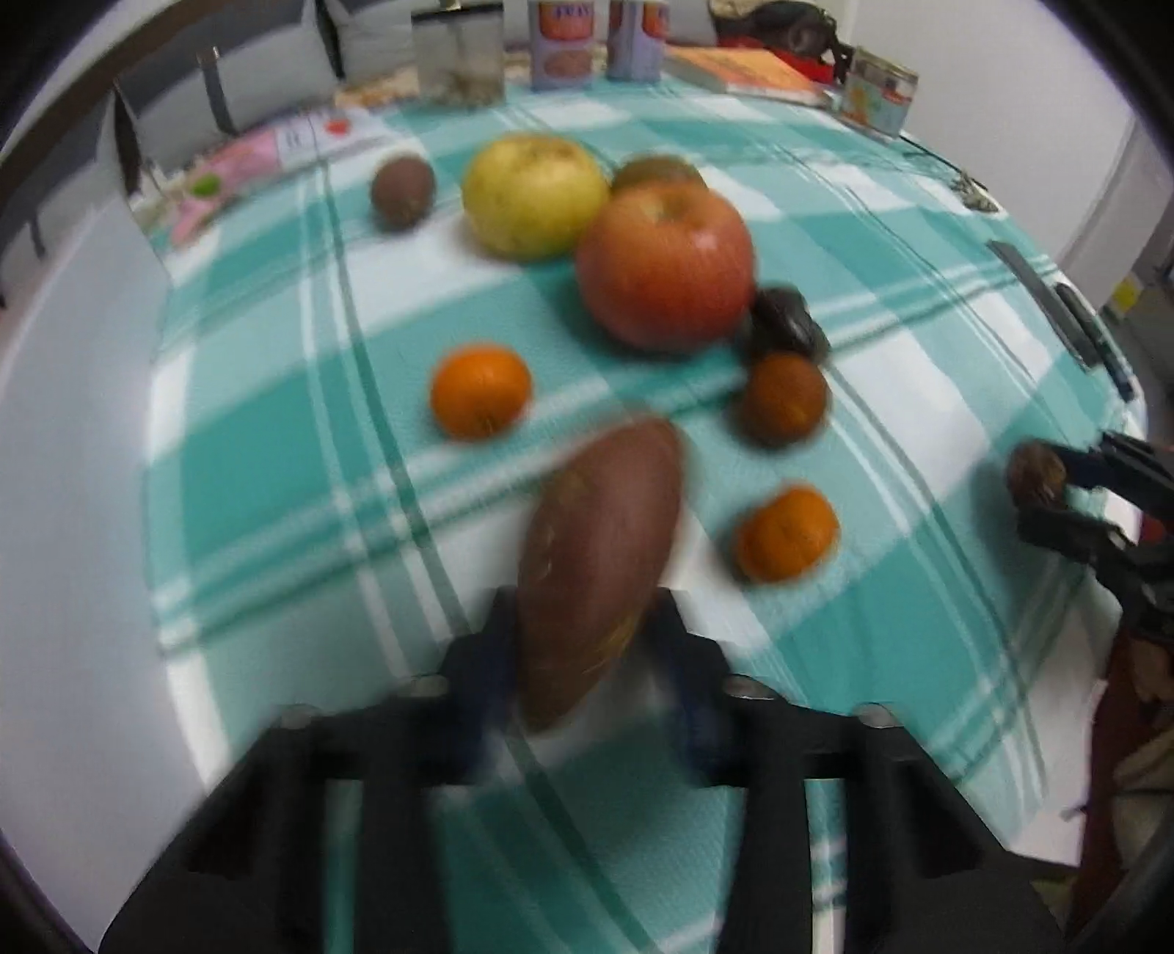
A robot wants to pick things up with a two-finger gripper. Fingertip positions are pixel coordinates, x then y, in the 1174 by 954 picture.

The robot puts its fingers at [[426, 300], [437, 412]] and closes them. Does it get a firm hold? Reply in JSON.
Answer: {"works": false, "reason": "finger_hits_object"}

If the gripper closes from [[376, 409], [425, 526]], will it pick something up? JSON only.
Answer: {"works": false, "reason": "misses"}

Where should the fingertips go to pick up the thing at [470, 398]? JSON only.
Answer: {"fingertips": [[396, 432], [580, 408]]}

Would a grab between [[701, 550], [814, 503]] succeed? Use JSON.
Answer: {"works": true}

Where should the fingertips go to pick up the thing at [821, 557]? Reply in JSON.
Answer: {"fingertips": [[730, 488], [817, 610]]}

